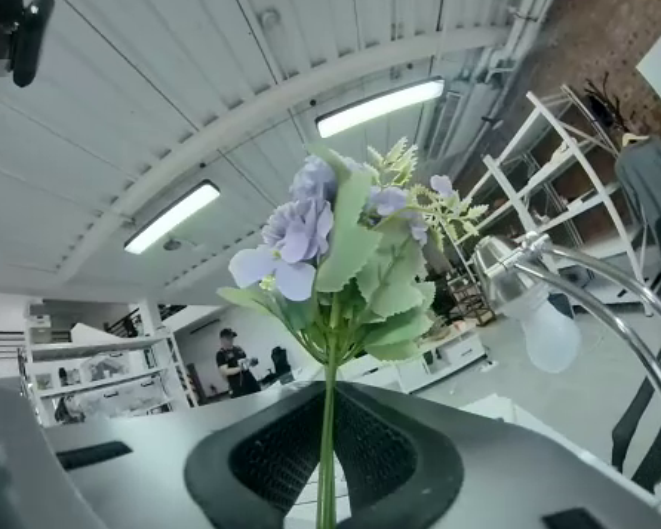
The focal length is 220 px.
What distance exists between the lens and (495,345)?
85.73 inches

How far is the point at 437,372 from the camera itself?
2.136 metres

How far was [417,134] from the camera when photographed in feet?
9.006

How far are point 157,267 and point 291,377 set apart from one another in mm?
2672

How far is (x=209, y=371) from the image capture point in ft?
13.830

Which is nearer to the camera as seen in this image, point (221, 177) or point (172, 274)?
point (221, 177)

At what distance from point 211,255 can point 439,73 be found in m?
4.007

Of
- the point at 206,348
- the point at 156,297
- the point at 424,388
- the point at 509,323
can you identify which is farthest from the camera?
the point at 206,348

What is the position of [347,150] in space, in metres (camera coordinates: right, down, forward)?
(0.208, -1.408, 2.601)

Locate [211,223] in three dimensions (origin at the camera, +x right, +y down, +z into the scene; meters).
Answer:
(-1.546, -0.544, 2.698)

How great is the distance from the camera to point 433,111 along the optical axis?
2342 mm

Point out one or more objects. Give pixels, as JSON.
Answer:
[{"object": "blooms", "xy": [298, 230]}]

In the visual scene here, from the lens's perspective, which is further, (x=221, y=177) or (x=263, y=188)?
(x=263, y=188)

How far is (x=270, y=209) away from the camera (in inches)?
122.03

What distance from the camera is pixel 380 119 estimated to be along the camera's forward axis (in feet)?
7.460

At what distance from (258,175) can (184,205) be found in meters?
0.919

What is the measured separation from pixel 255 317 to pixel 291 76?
4.094m

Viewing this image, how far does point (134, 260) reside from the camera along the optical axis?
97.55 inches
